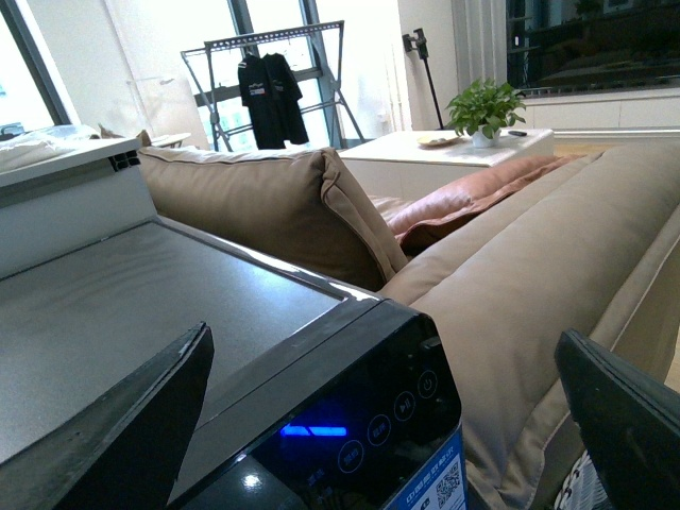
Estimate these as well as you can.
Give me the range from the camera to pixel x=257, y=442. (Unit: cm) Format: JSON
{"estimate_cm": 19.7}
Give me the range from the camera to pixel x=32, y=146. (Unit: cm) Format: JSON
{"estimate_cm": 58.7}
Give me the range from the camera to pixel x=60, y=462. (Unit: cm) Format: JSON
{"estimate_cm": 6.1}
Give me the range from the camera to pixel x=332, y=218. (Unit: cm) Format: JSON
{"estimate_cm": 65.4}
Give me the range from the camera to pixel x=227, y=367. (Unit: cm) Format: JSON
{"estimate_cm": 26.7}
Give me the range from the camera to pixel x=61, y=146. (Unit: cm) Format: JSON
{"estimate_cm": 61.7}
